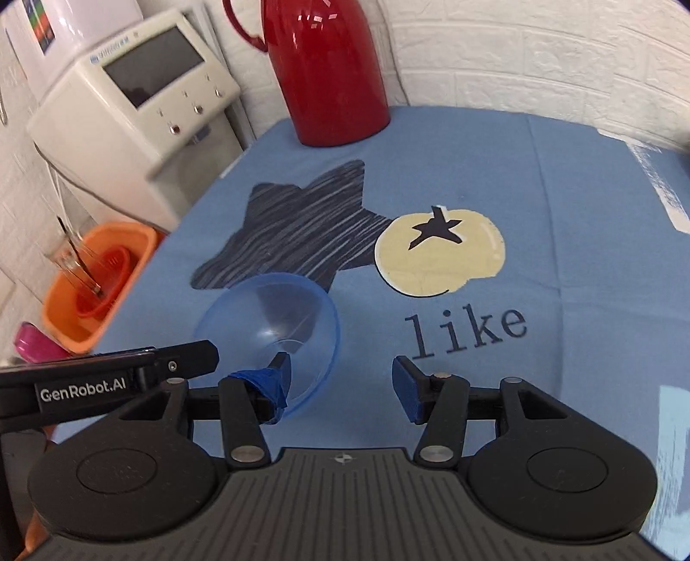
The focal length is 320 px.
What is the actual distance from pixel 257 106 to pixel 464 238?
0.48 m

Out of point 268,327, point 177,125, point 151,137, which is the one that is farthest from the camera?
point 177,125

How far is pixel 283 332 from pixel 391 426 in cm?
10.3

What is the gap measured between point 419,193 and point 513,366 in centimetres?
19.0

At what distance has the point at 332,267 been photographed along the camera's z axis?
0.27 meters

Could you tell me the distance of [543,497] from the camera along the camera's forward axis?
0.128 ft

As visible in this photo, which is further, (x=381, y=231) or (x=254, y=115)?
(x=254, y=115)

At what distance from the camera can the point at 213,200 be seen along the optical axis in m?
0.39

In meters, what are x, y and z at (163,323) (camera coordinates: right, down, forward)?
(-0.177, 0.040, 0.277)

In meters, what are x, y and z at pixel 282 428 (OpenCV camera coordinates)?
(-0.042, 0.097, 0.195)

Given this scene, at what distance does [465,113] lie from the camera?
1.297 ft

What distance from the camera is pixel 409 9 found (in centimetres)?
31.5

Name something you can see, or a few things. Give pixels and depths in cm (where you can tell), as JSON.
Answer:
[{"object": "red thermos jug", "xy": [327, 73], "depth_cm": 33.8}, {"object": "white appliance", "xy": [137, 99], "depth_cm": 33.0}, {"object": "clear blue plastic bowl", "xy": [275, 311]}, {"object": "orange basin", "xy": [142, 249]}, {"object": "blue tablecloth", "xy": [561, 215], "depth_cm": 24.8}]

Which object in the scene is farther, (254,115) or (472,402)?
(254,115)

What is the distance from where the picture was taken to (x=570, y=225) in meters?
0.24

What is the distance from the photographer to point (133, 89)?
322 mm

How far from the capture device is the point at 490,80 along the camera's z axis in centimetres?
36.1

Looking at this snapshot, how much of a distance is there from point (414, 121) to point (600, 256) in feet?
0.99
